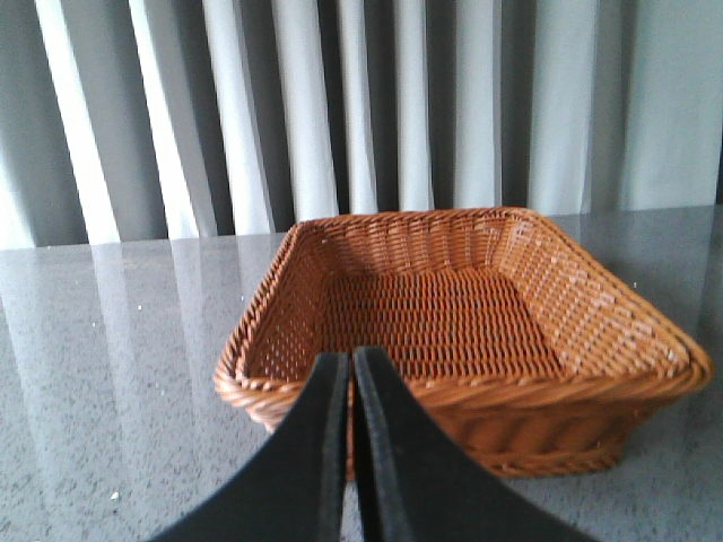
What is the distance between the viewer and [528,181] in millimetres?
780

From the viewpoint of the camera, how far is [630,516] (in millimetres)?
266

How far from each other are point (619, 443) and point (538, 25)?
1.877ft

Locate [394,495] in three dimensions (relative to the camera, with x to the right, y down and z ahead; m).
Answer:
(0.004, 0.029, 0.066)

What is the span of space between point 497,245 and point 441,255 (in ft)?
0.187

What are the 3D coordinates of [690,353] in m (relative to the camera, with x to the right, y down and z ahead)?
(0.162, 0.053, 0.276)

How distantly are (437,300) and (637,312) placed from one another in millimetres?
188

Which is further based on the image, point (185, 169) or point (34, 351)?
point (185, 169)

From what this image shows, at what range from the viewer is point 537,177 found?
0.769m

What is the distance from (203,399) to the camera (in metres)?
0.385

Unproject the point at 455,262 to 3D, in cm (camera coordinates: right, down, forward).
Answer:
(9.4, 1.6, 55.4)

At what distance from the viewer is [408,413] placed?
83mm

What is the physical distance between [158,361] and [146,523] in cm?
17.6

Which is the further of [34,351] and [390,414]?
[34,351]

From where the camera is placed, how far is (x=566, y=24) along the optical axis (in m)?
0.691

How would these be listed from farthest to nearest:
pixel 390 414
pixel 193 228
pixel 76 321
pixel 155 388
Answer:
pixel 193 228
pixel 76 321
pixel 155 388
pixel 390 414

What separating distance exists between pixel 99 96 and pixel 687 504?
76.2 centimetres

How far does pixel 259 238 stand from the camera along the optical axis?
0.759 meters

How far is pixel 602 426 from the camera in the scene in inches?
10.92

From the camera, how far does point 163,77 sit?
2.344 ft

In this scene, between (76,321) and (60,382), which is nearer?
(60,382)

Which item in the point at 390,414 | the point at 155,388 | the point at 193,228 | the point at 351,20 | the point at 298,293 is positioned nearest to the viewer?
the point at 390,414

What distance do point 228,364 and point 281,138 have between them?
54.0 cm
